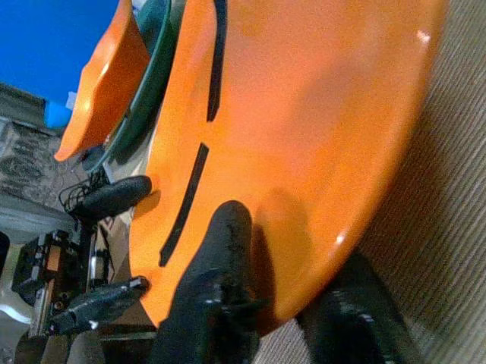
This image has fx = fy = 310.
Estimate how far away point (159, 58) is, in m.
0.289
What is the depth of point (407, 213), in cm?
9.9
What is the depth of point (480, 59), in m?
0.101
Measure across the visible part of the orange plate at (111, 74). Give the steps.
True span ≈ 14.4 cm
Endpoints: (78, 151), (135, 21)
Span in pixels = sqrt((135 - 78)^2 + (151 - 21)^2) = 142 px
